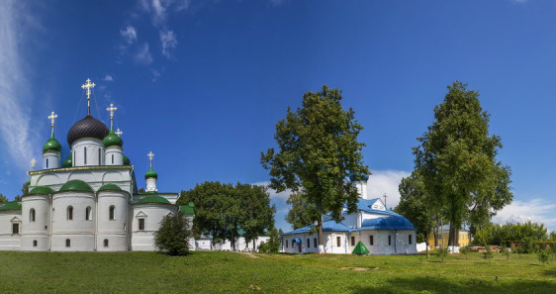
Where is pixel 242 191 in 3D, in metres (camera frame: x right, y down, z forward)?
(-4.30, 5.47, 52.82)

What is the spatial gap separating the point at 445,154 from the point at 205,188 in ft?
96.8

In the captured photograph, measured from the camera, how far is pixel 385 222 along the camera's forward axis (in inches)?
1751

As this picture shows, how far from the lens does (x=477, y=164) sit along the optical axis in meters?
30.7

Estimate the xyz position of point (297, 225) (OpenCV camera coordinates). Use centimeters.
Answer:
(280, 1133, 6237)

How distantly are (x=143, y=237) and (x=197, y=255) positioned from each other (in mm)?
8149

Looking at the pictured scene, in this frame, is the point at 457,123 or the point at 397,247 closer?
the point at 457,123

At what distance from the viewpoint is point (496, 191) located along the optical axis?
42451mm

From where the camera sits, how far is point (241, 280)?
53.7 ft

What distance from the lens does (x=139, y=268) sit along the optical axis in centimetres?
2355

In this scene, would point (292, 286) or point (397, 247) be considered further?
point (397, 247)

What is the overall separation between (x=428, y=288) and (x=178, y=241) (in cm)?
2064

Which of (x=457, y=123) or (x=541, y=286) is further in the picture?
(x=457, y=123)

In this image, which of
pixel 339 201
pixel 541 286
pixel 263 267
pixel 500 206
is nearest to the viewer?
pixel 541 286

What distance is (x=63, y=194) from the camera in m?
33.8

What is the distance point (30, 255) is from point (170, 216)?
9.86 m

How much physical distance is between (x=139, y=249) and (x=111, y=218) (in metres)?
3.54

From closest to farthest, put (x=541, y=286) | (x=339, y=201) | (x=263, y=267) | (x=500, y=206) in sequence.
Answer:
(x=541, y=286) < (x=263, y=267) < (x=339, y=201) < (x=500, y=206)

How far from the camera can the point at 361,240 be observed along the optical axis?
45356 millimetres

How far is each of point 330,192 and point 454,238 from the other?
1306 cm

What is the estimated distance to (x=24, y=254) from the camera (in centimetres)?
3063

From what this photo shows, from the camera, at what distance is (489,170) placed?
31.3 m

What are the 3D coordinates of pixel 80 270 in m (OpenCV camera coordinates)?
(-10.34, 6.48, 22.48)
